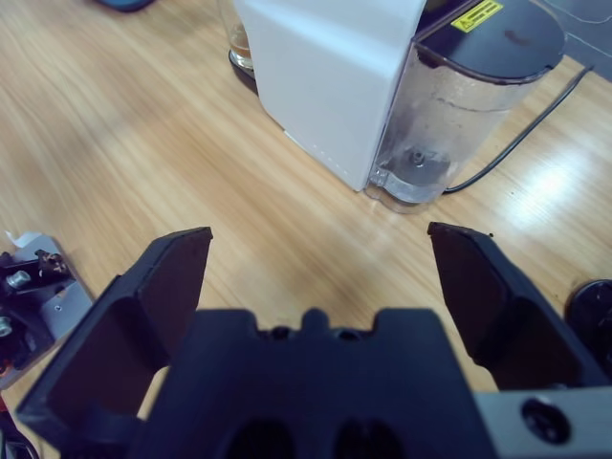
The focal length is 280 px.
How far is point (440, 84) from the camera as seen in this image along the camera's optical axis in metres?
0.173

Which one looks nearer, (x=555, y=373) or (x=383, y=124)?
(x=555, y=373)

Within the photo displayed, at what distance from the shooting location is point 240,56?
36.7 centimetres

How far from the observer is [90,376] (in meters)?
0.061

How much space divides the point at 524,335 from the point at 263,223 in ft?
0.850

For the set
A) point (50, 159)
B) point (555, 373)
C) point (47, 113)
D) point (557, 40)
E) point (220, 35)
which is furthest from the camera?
point (220, 35)

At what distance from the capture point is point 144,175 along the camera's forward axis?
0.324 m

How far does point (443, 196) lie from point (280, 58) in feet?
0.724

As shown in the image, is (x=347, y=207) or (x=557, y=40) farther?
(x=347, y=207)

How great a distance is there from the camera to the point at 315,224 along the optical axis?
12.01 inches

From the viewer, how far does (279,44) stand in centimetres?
24.8

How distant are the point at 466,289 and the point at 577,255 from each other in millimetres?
306

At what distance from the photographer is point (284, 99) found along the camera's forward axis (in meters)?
0.304

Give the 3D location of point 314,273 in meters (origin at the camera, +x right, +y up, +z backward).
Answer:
(0.000, -0.030, -0.284)

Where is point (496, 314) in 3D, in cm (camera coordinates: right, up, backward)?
(5.0, -1.9, -7.7)

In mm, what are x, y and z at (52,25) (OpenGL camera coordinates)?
(-427, 355, -435)

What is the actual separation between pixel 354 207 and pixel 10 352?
13.51 inches

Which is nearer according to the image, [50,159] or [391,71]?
[391,71]

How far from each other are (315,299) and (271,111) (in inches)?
9.17

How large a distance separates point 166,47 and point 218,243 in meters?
0.330

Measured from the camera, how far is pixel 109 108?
14.26 inches

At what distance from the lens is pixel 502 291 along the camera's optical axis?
75mm

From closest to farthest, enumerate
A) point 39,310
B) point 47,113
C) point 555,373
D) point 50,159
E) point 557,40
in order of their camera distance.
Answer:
point 555,373 < point 557,40 < point 39,310 < point 50,159 < point 47,113
